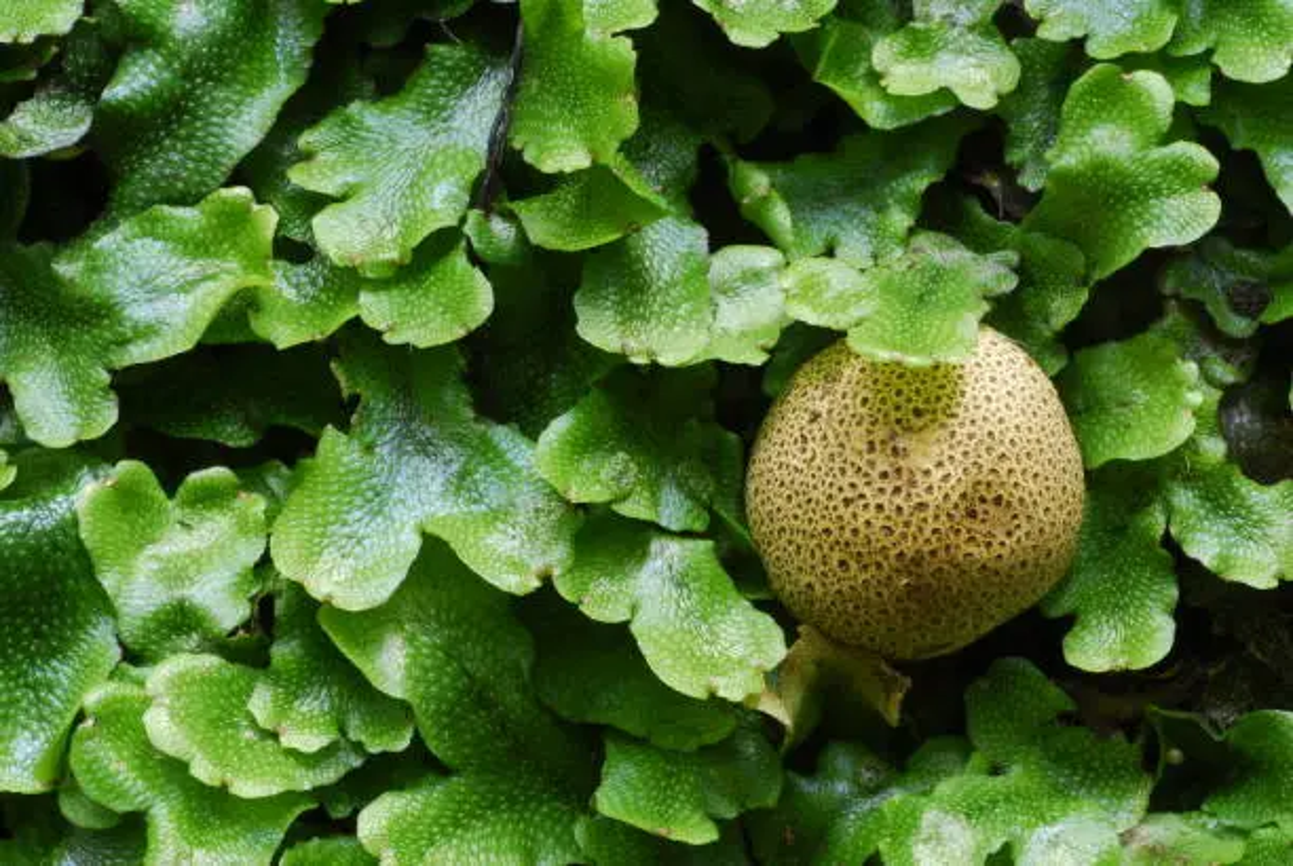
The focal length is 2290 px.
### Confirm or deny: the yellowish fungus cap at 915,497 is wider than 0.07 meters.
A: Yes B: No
B

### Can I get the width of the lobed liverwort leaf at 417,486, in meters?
0.024 meters

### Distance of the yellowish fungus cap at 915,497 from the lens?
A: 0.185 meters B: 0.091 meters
A

